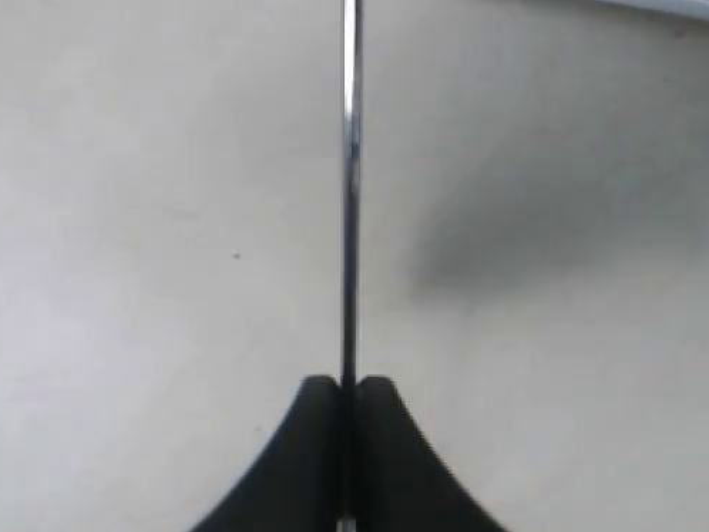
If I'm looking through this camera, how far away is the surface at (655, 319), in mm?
Depth: 168 millimetres.

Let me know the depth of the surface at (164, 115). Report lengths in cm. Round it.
The depth is 14 centimetres.

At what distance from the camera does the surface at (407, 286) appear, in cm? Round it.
It's about 16 centimetres away.

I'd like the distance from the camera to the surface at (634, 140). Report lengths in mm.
Roughly 155 millimetres.

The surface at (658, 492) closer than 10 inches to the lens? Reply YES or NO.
YES.

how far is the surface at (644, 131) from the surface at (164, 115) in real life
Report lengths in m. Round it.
Estimated: 0.10 metres.

